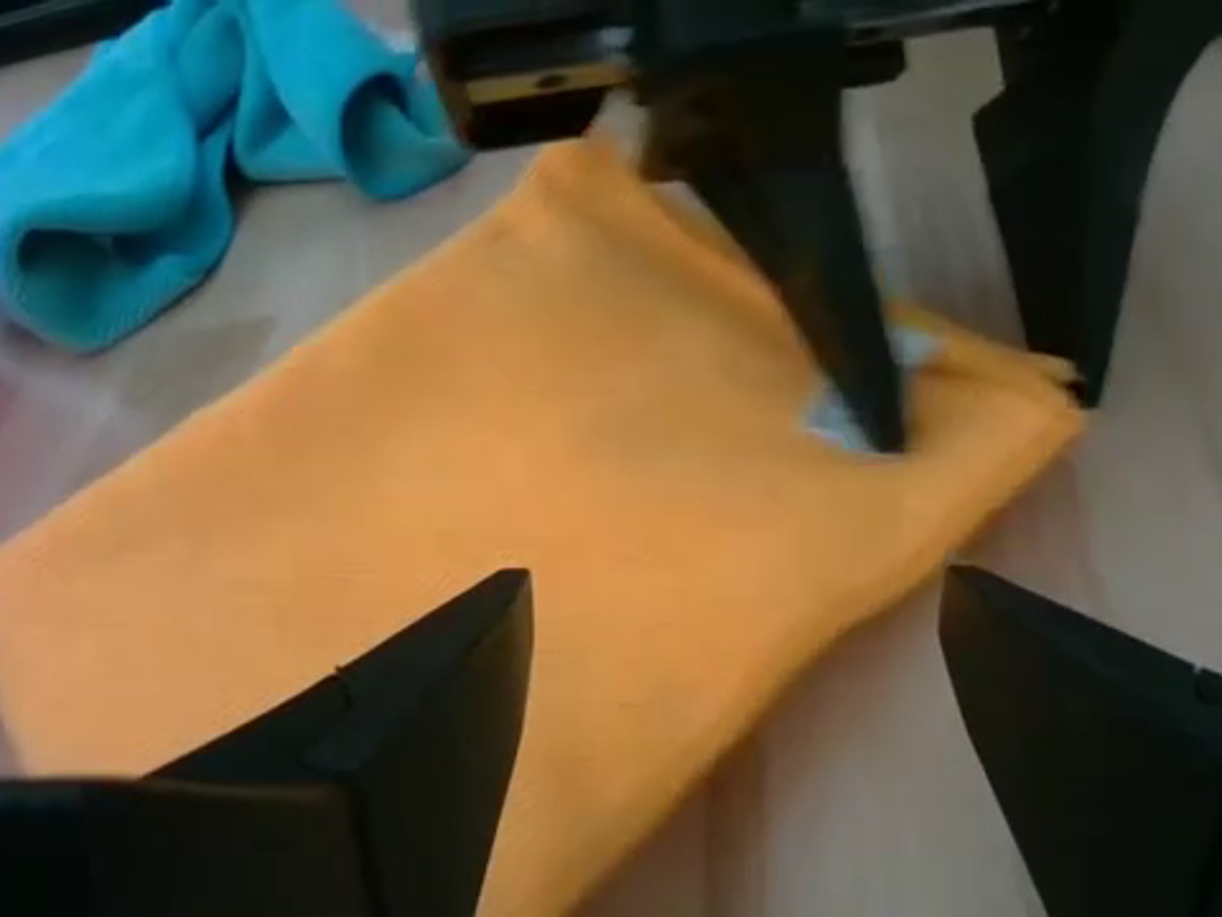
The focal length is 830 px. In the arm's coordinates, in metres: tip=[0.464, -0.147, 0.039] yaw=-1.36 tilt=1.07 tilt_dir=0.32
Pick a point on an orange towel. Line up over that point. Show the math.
Orange towel: pixel (533, 419)
Going straight down, the gripper lands at: (778, 738)
Offset right in the image ≈ -0.050 m
Offset up in the image ≈ 0.078 m
Image right, in the arm's axes = (cos(yaw), sin(yaw)) = (cos(-1.36), sin(-1.36)) = (0.209, -0.978)
Image up, in the arm's axes = (-sin(yaw), cos(yaw)) = (0.978, 0.209)
Move = offset right × image right + offset up × image up = -0.050 × (0.209, -0.978) + 0.078 × (0.978, 0.209) = (0.066, 0.065) m
New position = tip + move = (0.464, -0.147) + (0.066, 0.065) = (0.530, -0.082) m
Length of the move = √(0.066² + 0.065²) = 0.093 m
Lined up to begin with (within 0.02 m)? 0.093 ≥ 0.02, so no
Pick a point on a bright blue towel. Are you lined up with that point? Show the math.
Bright blue towel: pixel (80, 230)
Going straight down, the gripper lands at: (778, 738)
Offset right in the image ≈ -0.204 m
Offset up in the image ≈ 0.170 m
Image right, in the arm's axes = (cos(yaw), sin(yaw)) = (cos(-1.36), sin(-1.36)) = (0.209, -0.978)
Image up, in the arm's axes = (-sin(yaw), cos(yaw)) = (0.978, 0.209)
Move = offset right × image right + offset up × image up = -0.204 × (0.209, -0.978) + 0.170 × (0.978, 0.209) = (0.124, 0.235) m
New position = tip + move = (0.464, -0.147) + (0.124, 0.235) = (0.588, 0.088) m
Length of the move = √(0.124² + 0.235²) = 0.266 m
Lined up (within 0.02 m)? 0.266 ≥ 0.02, so no
